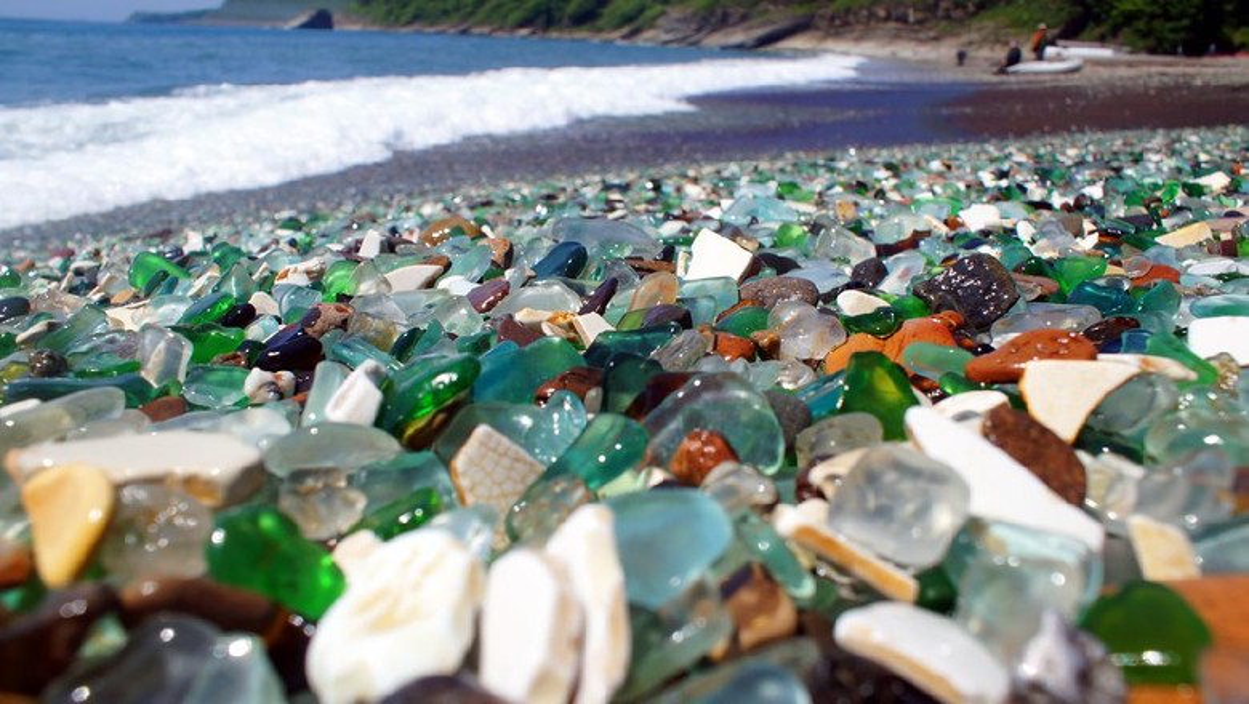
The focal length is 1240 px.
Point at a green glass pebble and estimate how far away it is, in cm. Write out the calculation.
Position in the image: (273, 560)
Opposite edges: (215, 528), (338, 596)
Size in pixels = √((338 − 215)² + (596 − 528)²) = 141 px
True size ≈ 2.5 cm
Distance = focal length × true size / size in pixels = 1240 × 2.5 / 141 = 22.0 cm
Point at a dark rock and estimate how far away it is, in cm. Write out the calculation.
Position in the image: (971, 290)
Opposite edges: (915, 290), (1017, 290)
Size in pixels = 1017 − 915 = 102 px
True size ≈ 3.1 cm
Distance = focal length × true size / size in pixels = 1240 × 3.1 / 102 = 37.7 cm
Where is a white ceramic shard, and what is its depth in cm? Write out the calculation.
Position in the image: (156, 463)
Opposite edges: (8, 453), (261, 469)
Size in pixels = √((261 − 8)² + (469 − 453)²) = 254 px
True size ≈ 4.8 cm
Distance = focal length × true size / size in pixels = 1240 × 4.8 / 254 = 23.4 cm
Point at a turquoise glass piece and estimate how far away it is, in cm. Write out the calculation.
Position in the image: (521, 426)
Opposite edges: (439, 436), (586, 420)
Size in pixels = √((586 − 439)² + (436 − 420)²) = 148 px
True size ≈ 3.4 cm
Distance = focal length × true size / size in pixels = 1240 × 3.4 / 148 = 28.5 cm
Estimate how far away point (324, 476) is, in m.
0.255
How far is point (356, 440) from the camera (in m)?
0.266
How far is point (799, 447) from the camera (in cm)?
27.4
